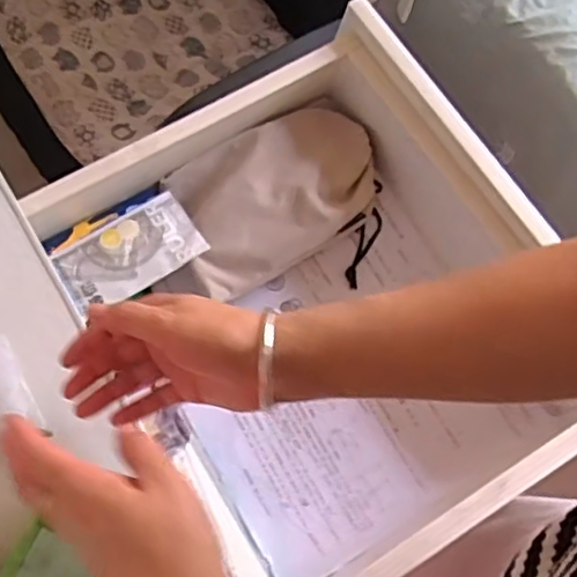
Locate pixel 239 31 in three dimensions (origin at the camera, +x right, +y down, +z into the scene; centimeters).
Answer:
(-7.5, -38.4, 104.8)

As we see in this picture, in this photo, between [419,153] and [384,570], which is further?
[419,153]

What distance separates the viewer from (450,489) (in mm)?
666

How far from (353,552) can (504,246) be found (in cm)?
29.8

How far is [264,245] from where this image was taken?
66.9 centimetres

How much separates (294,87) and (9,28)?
1.805 feet

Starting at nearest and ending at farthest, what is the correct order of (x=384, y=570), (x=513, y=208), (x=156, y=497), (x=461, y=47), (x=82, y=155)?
(x=156, y=497) < (x=384, y=570) < (x=513, y=208) < (x=82, y=155) < (x=461, y=47)

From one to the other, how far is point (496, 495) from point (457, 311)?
0.245m

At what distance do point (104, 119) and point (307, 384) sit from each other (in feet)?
2.291

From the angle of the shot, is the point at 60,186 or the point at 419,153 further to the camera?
the point at 419,153

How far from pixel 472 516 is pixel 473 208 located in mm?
268

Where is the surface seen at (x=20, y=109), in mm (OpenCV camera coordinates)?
(-398, -266, 1001)

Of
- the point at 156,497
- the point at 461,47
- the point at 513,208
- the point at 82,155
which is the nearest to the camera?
the point at 156,497

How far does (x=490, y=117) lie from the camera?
44.94 inches

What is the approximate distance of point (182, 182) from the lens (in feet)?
2.246

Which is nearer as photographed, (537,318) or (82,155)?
(537,318)

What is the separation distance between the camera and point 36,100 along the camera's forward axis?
38.64 inches

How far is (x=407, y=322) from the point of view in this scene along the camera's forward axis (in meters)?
0.400

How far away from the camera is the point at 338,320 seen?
1.324 feet

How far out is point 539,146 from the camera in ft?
3.696

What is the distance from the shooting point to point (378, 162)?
2.439 ft

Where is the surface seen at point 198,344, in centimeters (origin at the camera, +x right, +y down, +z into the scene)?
(-5.3, 3.2, 40.1)

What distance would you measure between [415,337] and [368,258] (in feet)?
1.096
